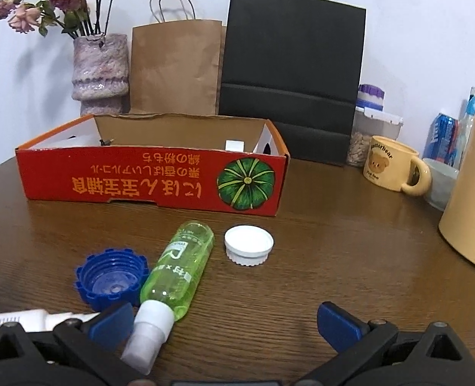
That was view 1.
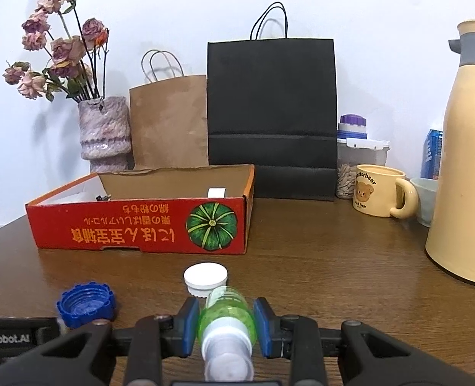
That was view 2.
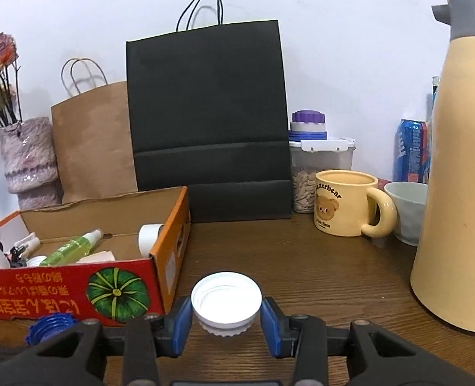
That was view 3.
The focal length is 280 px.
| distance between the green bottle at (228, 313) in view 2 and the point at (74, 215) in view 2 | 12 inches |
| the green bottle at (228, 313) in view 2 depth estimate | 4 inches |
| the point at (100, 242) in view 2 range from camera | 14 inches |
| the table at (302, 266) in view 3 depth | 12 inches |
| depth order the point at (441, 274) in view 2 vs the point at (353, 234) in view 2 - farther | the point at (353, 234) in view 2 |
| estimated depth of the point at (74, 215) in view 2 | 13 inches |
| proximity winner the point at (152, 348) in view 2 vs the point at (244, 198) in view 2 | the point at (152, 348) in view 2 |
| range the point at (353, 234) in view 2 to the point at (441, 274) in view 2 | 6 inches |
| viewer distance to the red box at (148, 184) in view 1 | 12 inches |
